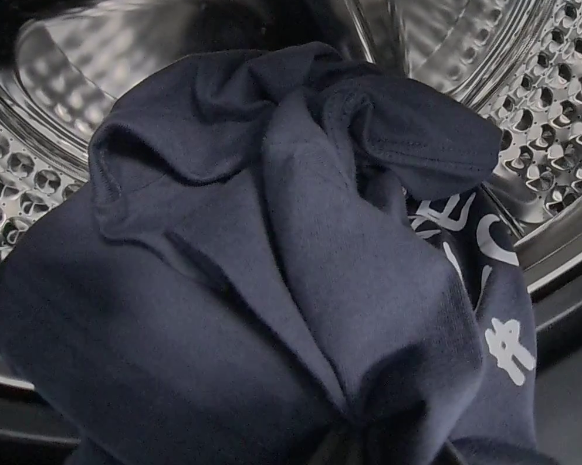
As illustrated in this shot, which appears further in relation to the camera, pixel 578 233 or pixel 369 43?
pixel 369 43

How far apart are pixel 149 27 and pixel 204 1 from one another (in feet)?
0.149

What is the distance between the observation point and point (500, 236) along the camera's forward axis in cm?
9.0

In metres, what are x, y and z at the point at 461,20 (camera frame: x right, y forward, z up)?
(0.146, 0.227, 0.209)

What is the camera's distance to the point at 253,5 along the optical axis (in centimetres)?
19.2

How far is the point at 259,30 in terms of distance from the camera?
20.8 cm

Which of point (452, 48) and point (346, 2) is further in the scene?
point (452, 48)

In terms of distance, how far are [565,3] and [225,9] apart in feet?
0.933

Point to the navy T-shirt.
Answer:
(263,279)

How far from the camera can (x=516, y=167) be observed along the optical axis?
221 millimetres

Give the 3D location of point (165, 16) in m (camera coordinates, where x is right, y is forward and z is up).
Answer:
(-0.098, 0.195, 0.152)

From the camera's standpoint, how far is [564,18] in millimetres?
166

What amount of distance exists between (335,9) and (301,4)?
0.080 feet

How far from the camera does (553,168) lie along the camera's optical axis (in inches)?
7.36

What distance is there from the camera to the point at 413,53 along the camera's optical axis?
0.238 meters

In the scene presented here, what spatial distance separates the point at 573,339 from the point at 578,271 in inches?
1.05

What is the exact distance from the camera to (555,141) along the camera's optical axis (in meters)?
0.186
